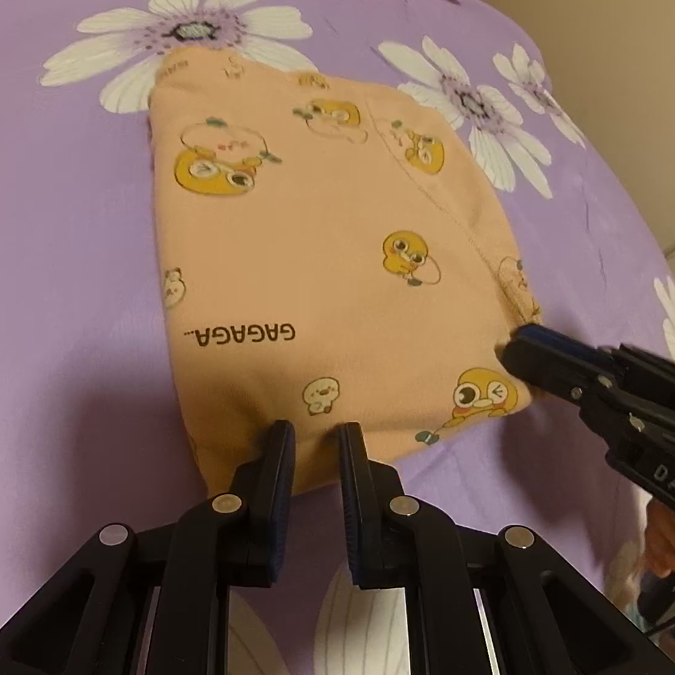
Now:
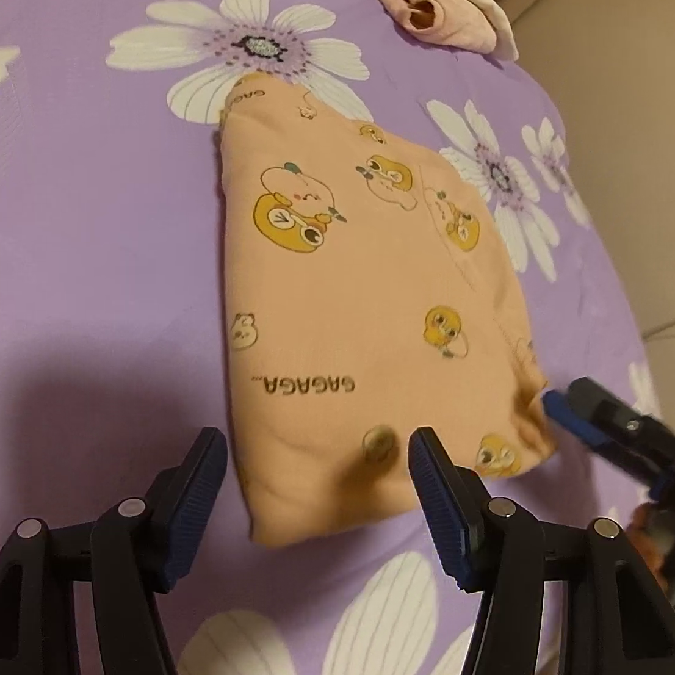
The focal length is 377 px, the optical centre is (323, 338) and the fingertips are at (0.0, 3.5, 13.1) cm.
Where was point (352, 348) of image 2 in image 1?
[295, 289]
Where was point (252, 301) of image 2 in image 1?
[177, 256]
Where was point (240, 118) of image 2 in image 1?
[161, 90]
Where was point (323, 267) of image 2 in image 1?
[256, 210]
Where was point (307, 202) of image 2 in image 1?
[233, 150]
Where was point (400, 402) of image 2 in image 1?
[357, 342]
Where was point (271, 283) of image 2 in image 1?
[196, 233]
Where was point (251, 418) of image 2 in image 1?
[185, 374]
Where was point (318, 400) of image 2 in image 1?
[255, 348]
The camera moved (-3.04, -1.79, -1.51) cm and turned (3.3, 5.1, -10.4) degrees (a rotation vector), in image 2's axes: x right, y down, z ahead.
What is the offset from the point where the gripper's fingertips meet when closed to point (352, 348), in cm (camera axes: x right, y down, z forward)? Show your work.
Same point in image 1: (295, 289)
Lens distortion: small
Corrected for the turn = (295, 289) rotated by (-3.3, -5.1, 10.4) degrees = (269, 303)
Parallax in x = 269 − 352 = -83 px
Pixels from centre = 269 − 323 = -54 px
Depth = (focal length × move right − pixels from centre × move ahead) ÷ parallax = (377 × (-3.04) − (-54) × (-1.51)) ÷ (-83) = (-1146.08 − 81.54) ÷ (-83) = -1227.62 ÷ (-83) = 14.8 cm
Right of the camera = (x − centre x) × depth ÷ focal length = (352 − 323) × 14.8 ÷ 377 = 1.1 cm
Down from the camera = (y − centre y) × depth ÷ focal length = (348 − 338) × 14.8 ÷ 377 = 0.4 cm
Offset = (right, down, depth) − fingertips = (1.1, 0.4, 14.8) − (0.0, 3.5, 13.1) = (1.1, -3.1, 1.7) cm
Between the fingers? no
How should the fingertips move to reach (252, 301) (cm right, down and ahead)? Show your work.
Same point in image 1: (177, 256)
Lens distortion: small
Corrected for the turn = (177, 256) rotated by (-3.3, -5.1, 10.4) degrees = (155, 247)
Parallax in x = 155 − 252 = -97 px
Pixels from centre = 155 − 323 = -168 px
Depth = (focal length × move right − pixels from centre × move ahead) ÷ parallax = (377 × (-3.04) − (-168) × (-1.51)) ÷ (-97) = (-1146.08 − 253.68) ÷ (-97) = -1399.76 ÷ (-97) = 14.4 cm
Right of the camera = (x − centre x) × depth ÷ focal length = (252 − 323) × 14.4 ÷ 377 = -2.7 cm
Down from the camera = (y − centre y) × depth ÷ focal length = (301 − 338) × 14.4 ÷ 377 = -1.4 cm
Offset = (right, down, depth) − fingertips = (-2.7, -1.4, 14.4) − (0.0, 3.5, 13.1) = (-2.7, -4.9, 1.3) cm
Between the fingers? no
